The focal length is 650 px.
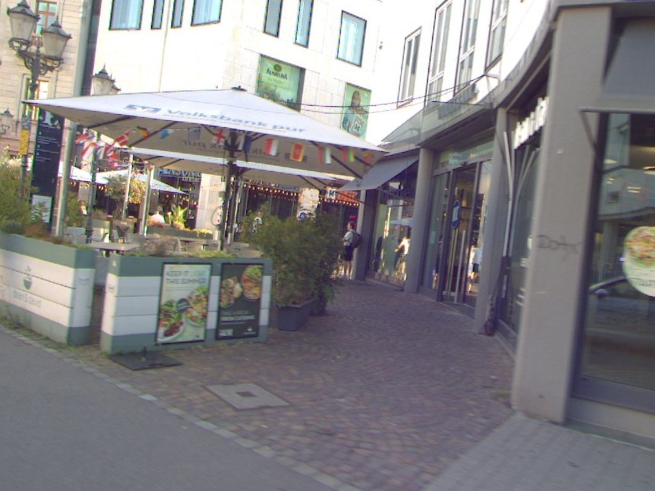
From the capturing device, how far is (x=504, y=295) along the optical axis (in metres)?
10.5

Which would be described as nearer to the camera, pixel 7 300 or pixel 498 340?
pixel 7 300

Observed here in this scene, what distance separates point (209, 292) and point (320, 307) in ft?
11.1

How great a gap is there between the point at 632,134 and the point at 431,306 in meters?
7.34

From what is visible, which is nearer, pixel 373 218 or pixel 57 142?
pixel 57 142

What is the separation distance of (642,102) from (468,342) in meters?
5.34

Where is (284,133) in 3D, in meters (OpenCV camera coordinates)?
(-0.52, -1.35, 8.16)

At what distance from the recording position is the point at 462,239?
1672cm

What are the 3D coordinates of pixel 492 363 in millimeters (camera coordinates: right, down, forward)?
(2113, 1454, 8150)

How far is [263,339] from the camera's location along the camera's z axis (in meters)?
8.02

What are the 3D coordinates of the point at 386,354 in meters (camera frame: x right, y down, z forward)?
(0.76, 1.33, 8.18)

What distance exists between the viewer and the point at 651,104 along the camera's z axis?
4821mm

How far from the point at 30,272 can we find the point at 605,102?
20.5 ft

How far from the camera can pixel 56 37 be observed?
11736 millimetres

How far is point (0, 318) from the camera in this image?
802cm

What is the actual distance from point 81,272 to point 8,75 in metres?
33.5

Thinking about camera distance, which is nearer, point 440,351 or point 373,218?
point 440,351

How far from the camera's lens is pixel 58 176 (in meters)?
11.1

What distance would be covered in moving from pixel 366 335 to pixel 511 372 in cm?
227

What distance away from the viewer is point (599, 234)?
20.4 feet

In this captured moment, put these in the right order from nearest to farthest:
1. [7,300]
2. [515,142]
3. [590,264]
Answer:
1. [590,264]
2. [7,300]
3. [515,142]

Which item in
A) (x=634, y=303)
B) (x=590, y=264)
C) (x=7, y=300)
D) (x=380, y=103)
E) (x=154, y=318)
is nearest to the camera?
(x=590, y=264)

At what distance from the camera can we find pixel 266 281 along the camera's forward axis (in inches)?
317
